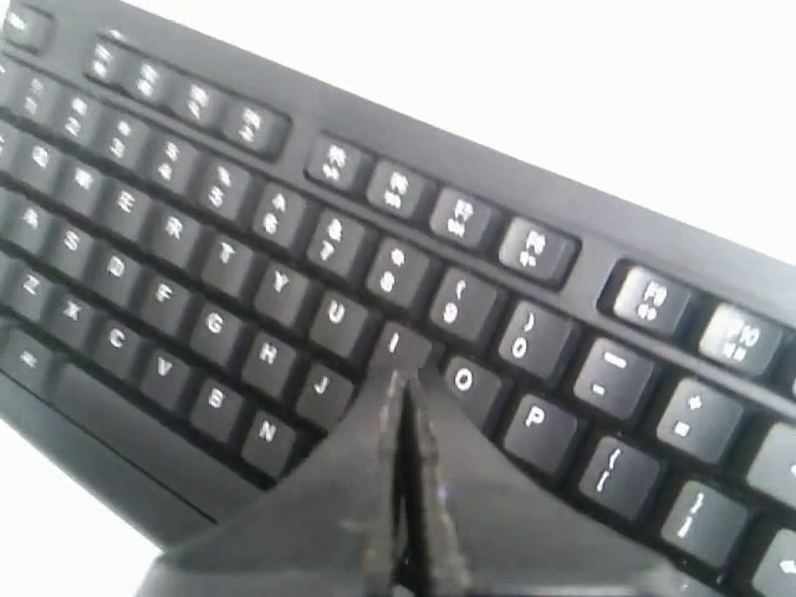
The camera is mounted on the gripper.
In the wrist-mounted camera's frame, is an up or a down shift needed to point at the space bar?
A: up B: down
B
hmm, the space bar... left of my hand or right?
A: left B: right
A
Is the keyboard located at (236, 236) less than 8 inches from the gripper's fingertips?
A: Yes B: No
A
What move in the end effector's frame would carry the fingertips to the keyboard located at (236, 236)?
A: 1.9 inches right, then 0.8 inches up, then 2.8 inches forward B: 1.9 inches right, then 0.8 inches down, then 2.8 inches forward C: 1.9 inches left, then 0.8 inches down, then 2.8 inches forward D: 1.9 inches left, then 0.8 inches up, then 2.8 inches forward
D
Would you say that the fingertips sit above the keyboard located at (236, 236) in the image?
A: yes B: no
B
